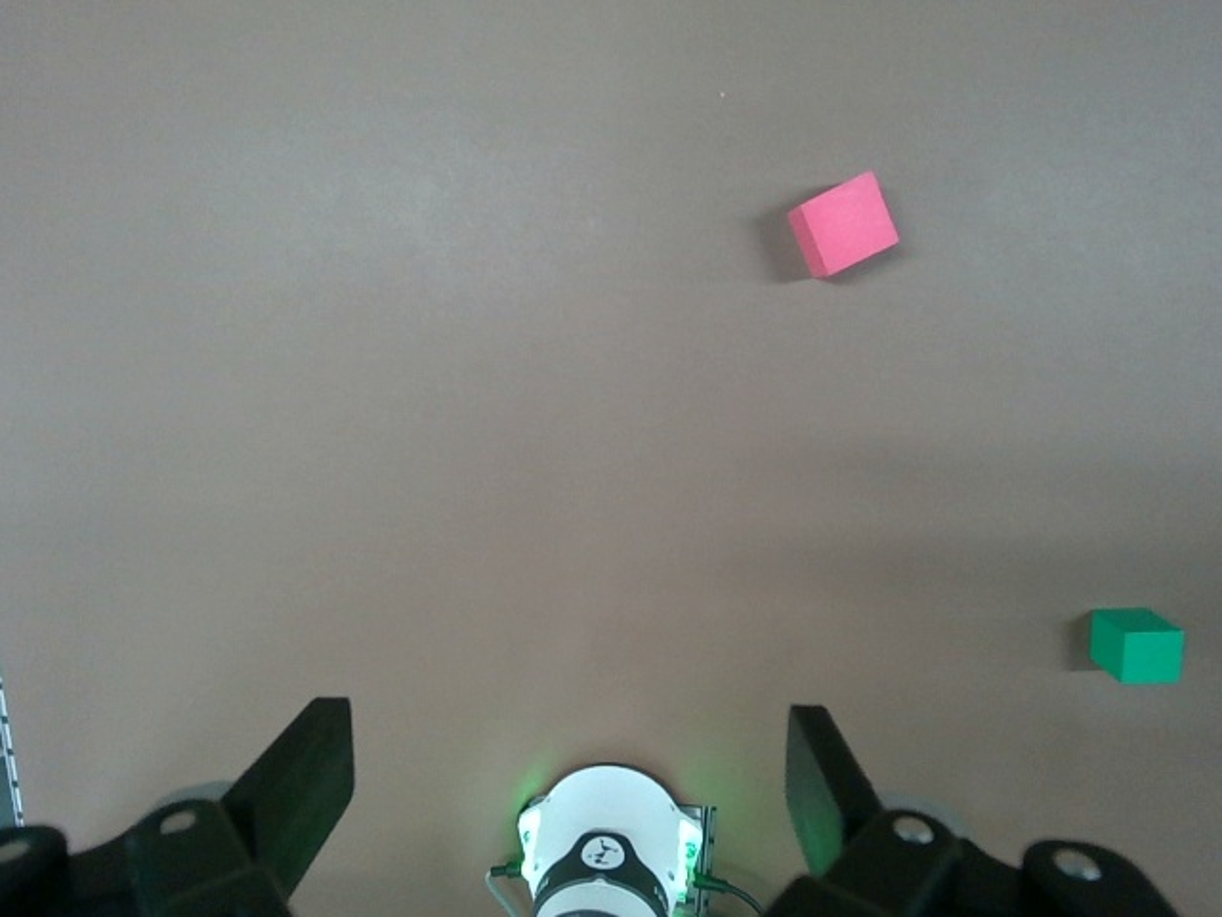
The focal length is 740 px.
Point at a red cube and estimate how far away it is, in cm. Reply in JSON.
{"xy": [844, 224], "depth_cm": 57.9}
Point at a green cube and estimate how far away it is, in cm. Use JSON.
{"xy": [1137, 644], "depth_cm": 64.3}
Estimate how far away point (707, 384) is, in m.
0.666
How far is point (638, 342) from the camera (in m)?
0.661
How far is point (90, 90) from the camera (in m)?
0.642
